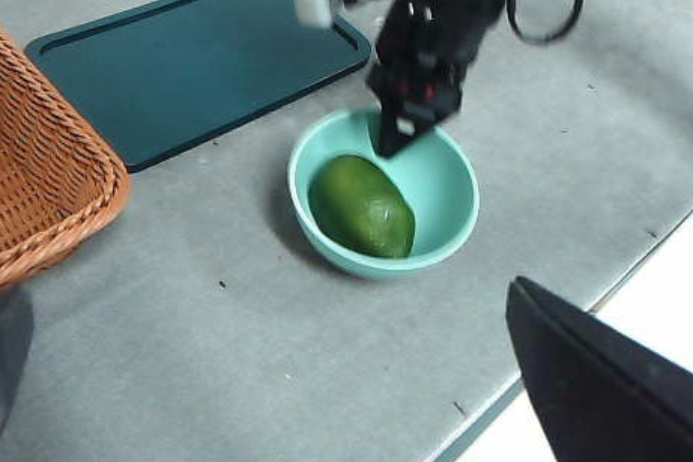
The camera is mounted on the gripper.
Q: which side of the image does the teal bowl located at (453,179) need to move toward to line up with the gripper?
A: Left
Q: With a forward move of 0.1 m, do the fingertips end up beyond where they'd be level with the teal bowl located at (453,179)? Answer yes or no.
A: No
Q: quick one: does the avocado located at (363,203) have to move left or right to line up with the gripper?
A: Left
